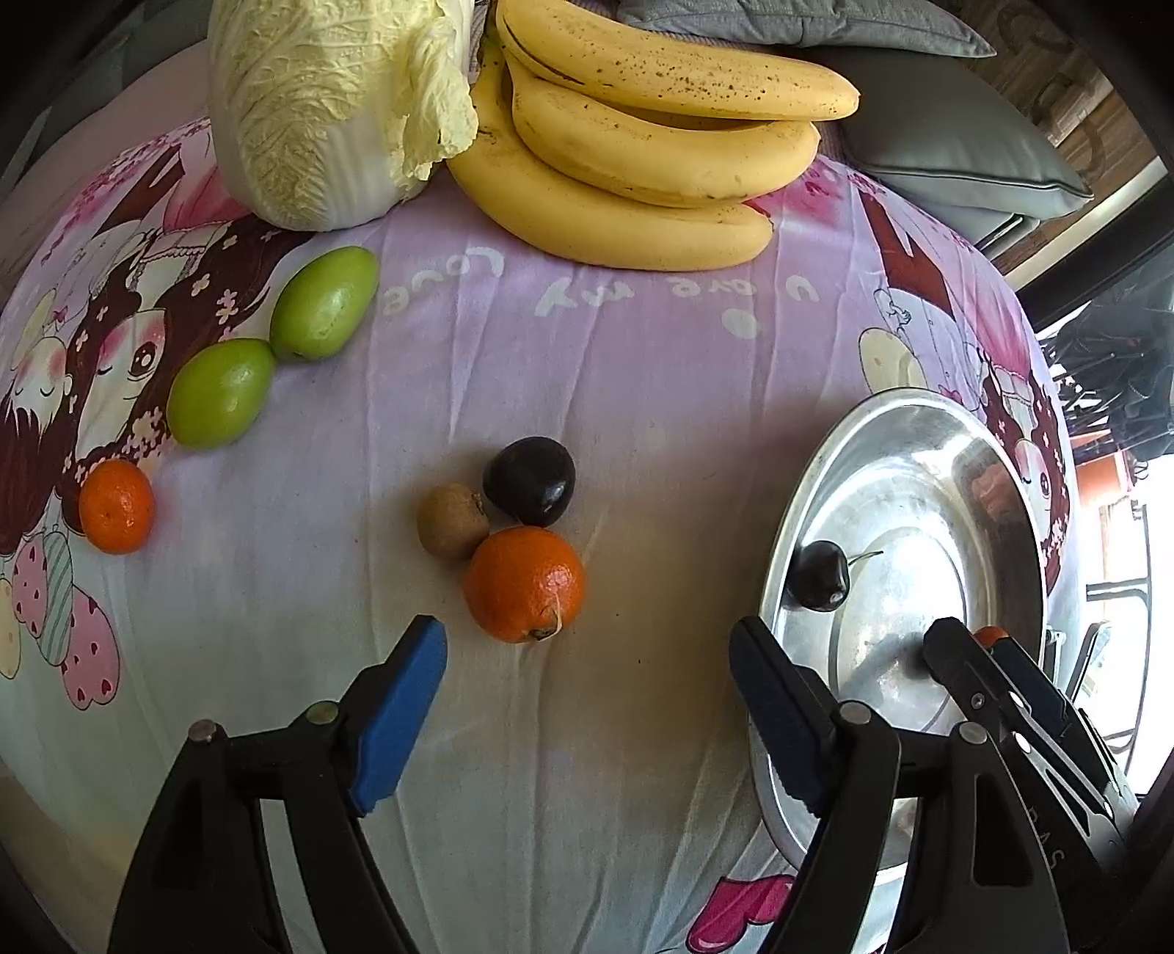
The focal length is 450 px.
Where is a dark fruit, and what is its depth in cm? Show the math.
Pixel: (527, 481)
Edges: (508, 515), (556, 442)
Apparent size = sqrt((556 - 508)^2 + (515 - 442)^2) = 87 px
True size ≈ 2.9 cm
Distance = focal length * true size / apparent size = 450 * 2.9 / 87 = 15.0 cm
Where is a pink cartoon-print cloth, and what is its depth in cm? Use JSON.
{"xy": [577, 803], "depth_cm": 13.7}
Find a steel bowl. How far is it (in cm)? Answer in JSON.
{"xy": [910, 481], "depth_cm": 19.1}
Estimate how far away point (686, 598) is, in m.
0.16
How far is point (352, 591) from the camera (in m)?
0.14
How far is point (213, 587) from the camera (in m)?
0.13
